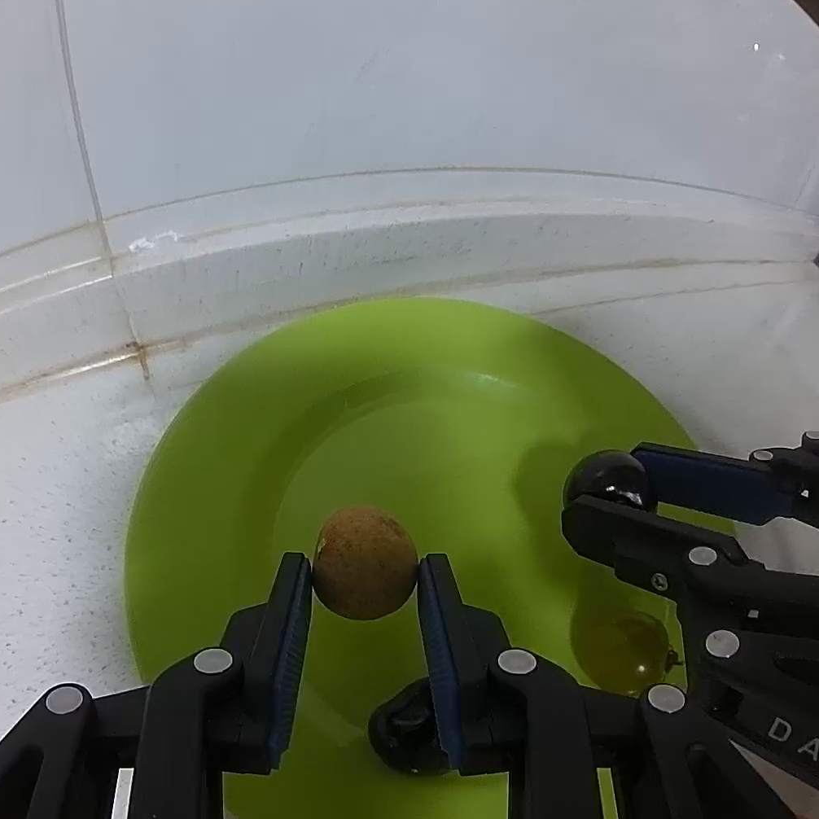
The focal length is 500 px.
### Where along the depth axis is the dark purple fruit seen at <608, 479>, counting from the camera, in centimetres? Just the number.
13.2

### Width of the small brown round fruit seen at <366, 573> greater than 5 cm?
no

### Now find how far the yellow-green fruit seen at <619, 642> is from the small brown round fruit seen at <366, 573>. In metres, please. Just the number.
0.081

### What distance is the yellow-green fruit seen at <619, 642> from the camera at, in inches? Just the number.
5.0

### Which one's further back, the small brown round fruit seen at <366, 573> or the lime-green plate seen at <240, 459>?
lime-green plate

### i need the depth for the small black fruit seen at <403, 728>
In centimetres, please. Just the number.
11.0

